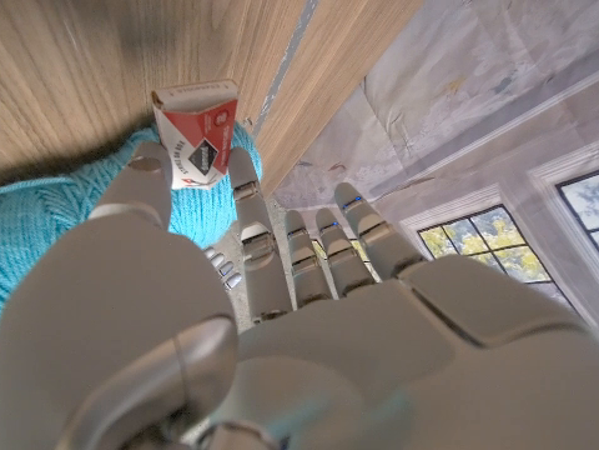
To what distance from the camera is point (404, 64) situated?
0.478m

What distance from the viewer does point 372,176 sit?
623mm

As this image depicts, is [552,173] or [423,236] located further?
[423,236]

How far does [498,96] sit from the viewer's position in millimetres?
408

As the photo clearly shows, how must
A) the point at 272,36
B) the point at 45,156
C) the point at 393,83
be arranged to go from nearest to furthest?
1. the point at 45,156
2. the point at 272,36
3. the point at 393,83

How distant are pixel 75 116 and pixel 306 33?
0.719 feet

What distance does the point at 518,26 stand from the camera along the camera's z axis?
368 millimetres

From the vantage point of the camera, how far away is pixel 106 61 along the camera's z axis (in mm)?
159

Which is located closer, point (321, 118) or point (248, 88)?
point (248, 88)

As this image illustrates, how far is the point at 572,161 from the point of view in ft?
1.261

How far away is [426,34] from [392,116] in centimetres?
12.3

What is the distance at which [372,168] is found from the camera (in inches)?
24.13

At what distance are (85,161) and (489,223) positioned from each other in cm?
56.2

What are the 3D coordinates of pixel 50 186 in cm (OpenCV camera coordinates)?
(-17.0, -2.4, 17.4)

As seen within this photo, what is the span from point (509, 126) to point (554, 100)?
0.050 metres

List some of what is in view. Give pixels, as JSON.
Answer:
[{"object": "matchbox", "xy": [195, 131]}]

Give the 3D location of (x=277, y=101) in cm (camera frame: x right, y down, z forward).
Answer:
(-3.1, -14.9, 36.9)

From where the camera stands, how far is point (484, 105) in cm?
42.3
